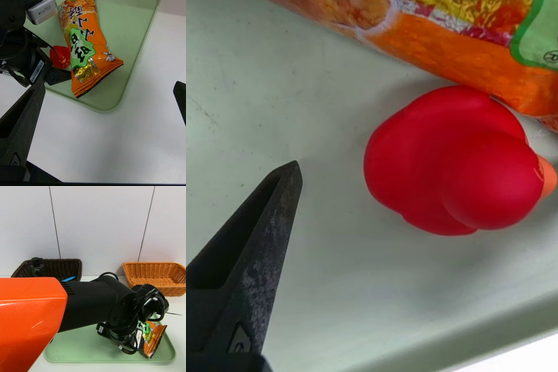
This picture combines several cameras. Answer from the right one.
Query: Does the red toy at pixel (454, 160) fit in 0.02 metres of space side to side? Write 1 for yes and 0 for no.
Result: 0
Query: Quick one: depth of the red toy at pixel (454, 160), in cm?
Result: 9.6 centimetres
